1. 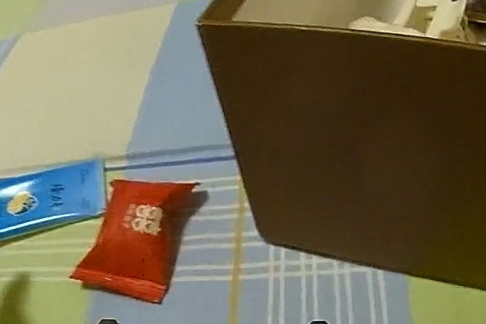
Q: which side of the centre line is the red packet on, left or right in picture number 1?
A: left
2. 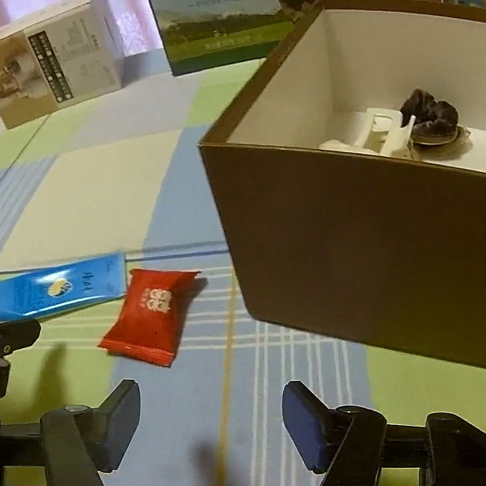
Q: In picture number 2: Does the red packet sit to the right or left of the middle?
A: left
